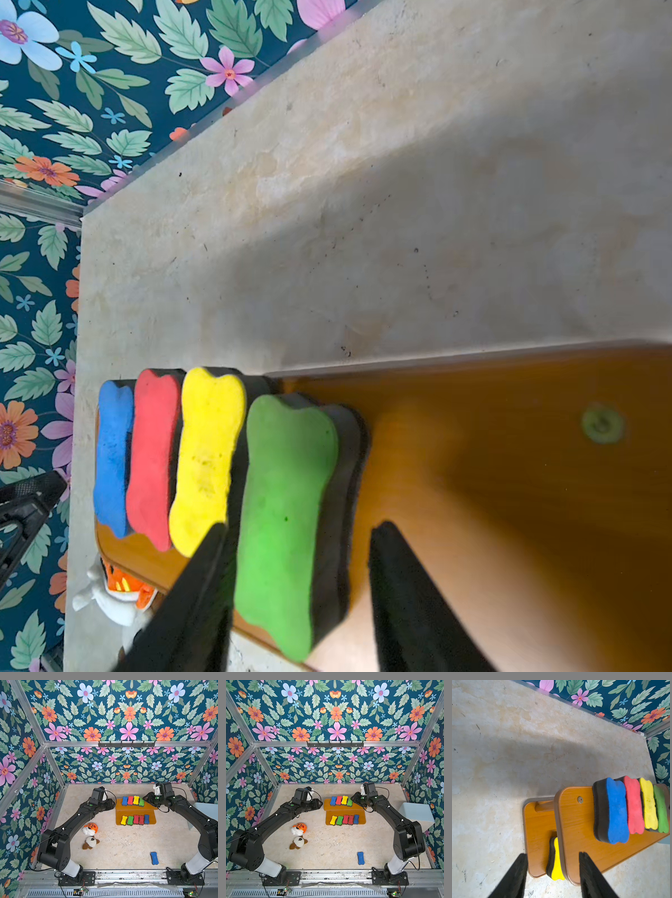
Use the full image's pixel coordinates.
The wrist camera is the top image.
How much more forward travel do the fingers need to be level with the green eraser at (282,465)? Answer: 0.023 metres
